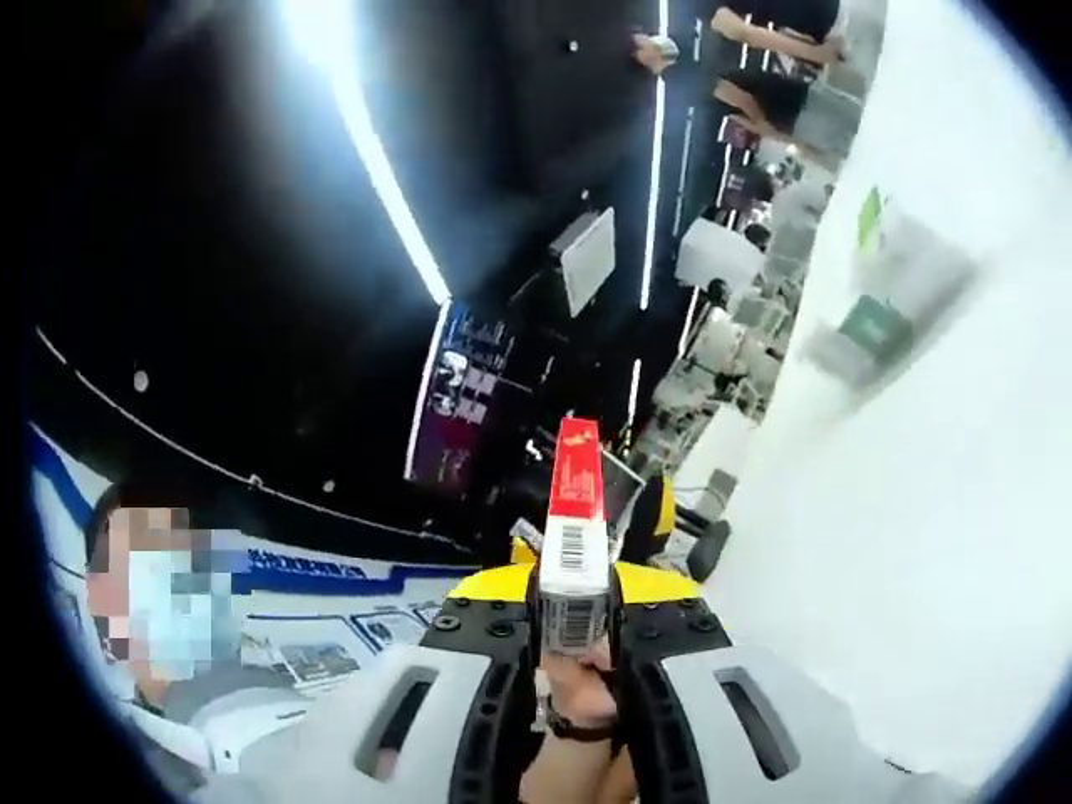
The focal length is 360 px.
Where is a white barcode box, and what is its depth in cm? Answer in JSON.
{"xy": [575, 561], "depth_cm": 10.7}
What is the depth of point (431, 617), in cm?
210.2
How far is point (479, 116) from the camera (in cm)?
176.9
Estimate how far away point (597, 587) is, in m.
0.096
